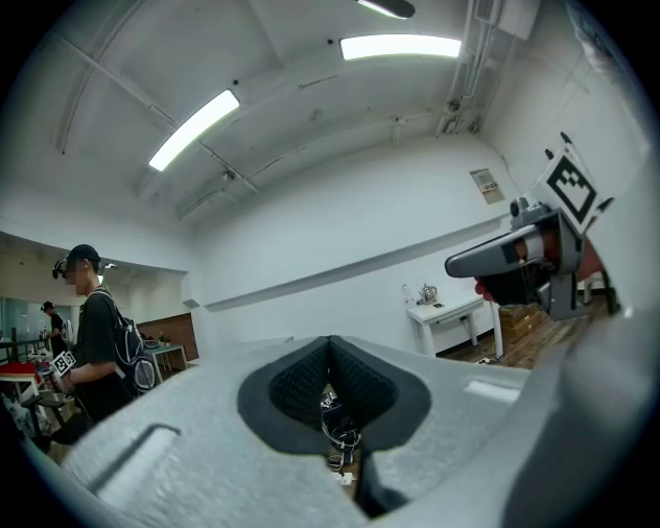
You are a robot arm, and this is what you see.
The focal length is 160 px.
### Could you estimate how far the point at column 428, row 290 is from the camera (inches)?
64.9 in.

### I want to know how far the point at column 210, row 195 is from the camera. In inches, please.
81.1 in.

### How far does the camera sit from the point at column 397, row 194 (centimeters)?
187.7 cm.

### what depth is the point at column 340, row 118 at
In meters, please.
1.663 m.

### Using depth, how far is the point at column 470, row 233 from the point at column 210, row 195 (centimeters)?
392.9 cm.

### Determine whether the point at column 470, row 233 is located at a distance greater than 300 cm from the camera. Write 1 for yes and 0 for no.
0

